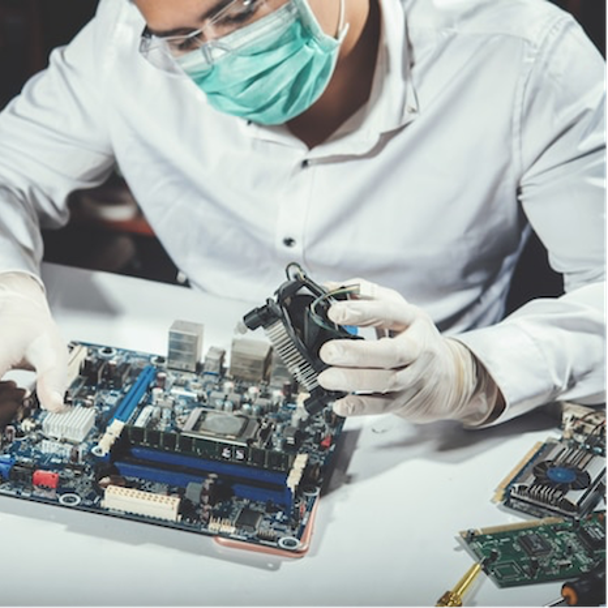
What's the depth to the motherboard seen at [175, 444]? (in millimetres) About 1220 millimetres.
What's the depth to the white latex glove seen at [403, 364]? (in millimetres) About 1257 millimetres.
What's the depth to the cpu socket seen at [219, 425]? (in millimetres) About 1245 millimetres.
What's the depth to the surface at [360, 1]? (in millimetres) About 1457 millimetres.
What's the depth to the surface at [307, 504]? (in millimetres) About 1210 millimetres.
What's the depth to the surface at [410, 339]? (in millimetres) About 1251 millimetres.
